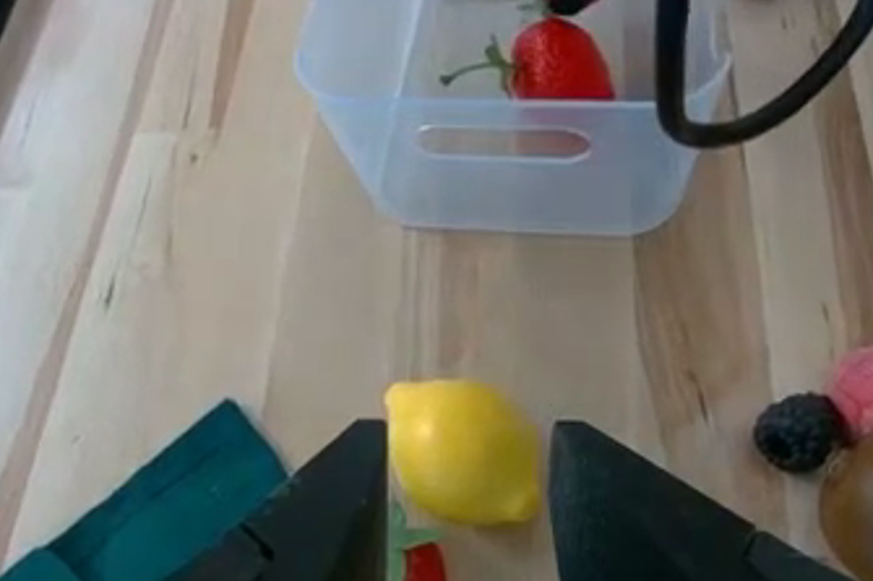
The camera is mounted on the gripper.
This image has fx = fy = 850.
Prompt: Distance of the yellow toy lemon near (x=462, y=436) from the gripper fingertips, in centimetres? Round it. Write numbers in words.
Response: fifteen centimetres

